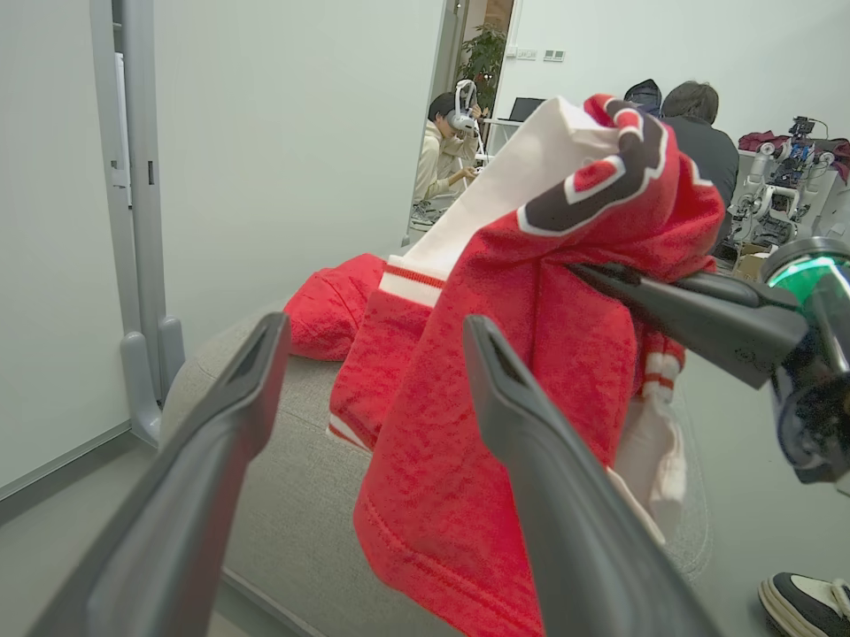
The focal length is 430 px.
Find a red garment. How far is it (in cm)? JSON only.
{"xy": [631, 213], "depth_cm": 14.9}
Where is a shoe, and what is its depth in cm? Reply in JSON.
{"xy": [816, 609], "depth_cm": 57.2}
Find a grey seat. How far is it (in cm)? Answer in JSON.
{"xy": [297, 567], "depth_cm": 40.4}
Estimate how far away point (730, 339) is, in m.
0.148
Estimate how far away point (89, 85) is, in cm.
53.6
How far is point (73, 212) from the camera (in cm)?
56.4
